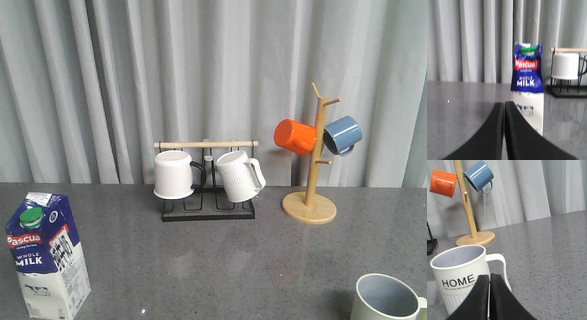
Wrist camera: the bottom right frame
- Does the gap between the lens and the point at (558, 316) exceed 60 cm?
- Nope
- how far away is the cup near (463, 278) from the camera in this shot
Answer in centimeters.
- Roughly 25.8 cm
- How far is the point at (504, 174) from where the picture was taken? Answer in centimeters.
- Roughly 70.1 cm
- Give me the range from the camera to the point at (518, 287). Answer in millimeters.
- Roughly 360 mm
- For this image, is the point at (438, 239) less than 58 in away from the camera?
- Yep
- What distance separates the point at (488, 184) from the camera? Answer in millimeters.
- Roughly 669 mm
